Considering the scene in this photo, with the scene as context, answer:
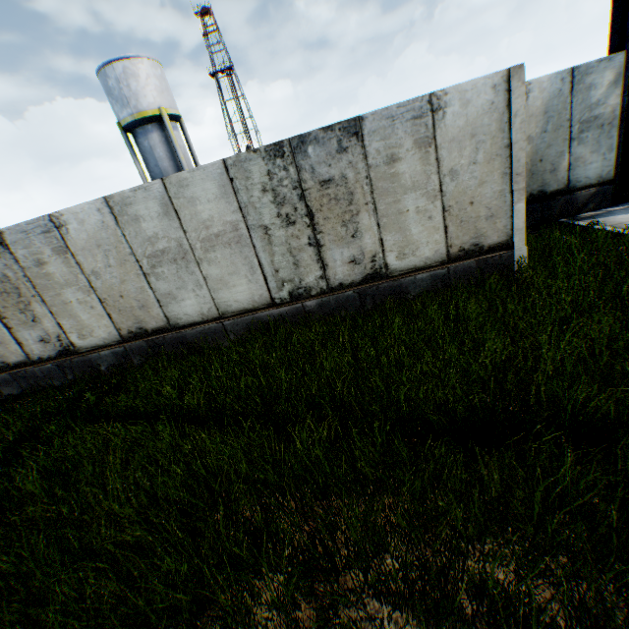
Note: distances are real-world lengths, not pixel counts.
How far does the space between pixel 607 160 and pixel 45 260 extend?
1383cm

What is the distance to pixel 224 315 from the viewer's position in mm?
6906

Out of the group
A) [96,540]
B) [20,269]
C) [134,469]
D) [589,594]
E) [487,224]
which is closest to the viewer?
[589,594]

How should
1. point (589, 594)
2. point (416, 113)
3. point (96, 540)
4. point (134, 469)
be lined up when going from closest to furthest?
1. point (589, 594)
2. point (96, 540)
3. point (134, 469)
4. point (416, 113)

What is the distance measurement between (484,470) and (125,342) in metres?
7.42

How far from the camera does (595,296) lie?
15.2ft

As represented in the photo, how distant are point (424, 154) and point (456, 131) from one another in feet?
2.02

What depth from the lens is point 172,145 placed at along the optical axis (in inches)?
867

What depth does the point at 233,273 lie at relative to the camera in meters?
6.51

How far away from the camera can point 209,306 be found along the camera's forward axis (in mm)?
6820

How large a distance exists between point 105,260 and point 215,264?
7.48 ft

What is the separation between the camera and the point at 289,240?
244 inches

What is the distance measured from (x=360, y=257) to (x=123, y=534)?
212 inches

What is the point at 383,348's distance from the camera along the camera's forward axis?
199 inches

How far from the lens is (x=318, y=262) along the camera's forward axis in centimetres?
637

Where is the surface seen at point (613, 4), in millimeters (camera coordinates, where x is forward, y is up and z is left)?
(7469, 7364, -7107)

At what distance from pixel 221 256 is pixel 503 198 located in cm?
547

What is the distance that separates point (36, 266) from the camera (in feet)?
21.6

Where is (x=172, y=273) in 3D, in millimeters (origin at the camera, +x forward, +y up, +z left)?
(6547, 849, 2956)

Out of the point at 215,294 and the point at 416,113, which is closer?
the point at 416,113

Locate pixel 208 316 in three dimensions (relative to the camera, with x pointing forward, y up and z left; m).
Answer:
(6.93, -0.05, 2.33)

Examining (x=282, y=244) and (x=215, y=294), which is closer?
(x=282, y=244)

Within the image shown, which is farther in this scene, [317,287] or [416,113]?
[317,287]
